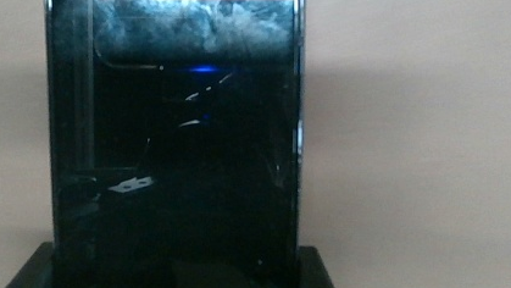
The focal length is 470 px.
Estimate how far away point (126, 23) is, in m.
0.12
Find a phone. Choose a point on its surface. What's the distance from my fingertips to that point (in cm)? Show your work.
Where the fingertips would meet: at (183, 262), depth ≈ 16.4 cm
Phone: at (177, 53), depth ≈ 12.1 cm
Forward = object depth − fingertip depth = 12.1 − 16.4 = -4.3 cm
Right of the fingertips ≈ 0.1 cm
Down from the fingertips ≈ -6.9 cm
Total distance = √(forward² + right² + down²) = √((-4.3)² + 0.1² + (-6.9)²) = 8.1 cm
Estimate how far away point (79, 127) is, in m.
0.12
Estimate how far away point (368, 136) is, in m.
0.16
